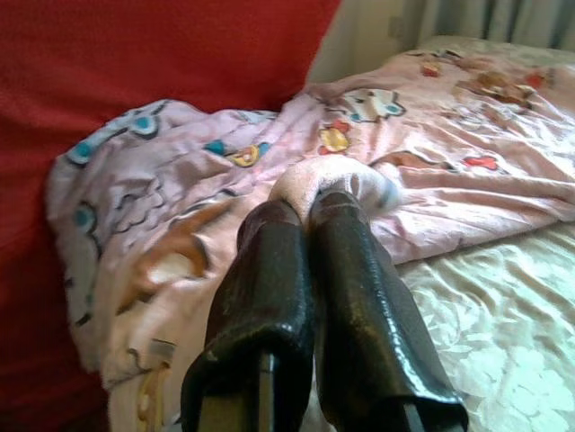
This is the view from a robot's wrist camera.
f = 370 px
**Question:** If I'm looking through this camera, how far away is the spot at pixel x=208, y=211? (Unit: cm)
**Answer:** 50.7

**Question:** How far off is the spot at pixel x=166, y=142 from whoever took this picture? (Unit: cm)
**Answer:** 59.1

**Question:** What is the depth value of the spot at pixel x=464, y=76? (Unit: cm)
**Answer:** 100.3

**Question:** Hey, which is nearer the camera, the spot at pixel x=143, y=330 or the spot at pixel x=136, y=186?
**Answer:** spot at pixel x=143, y=330

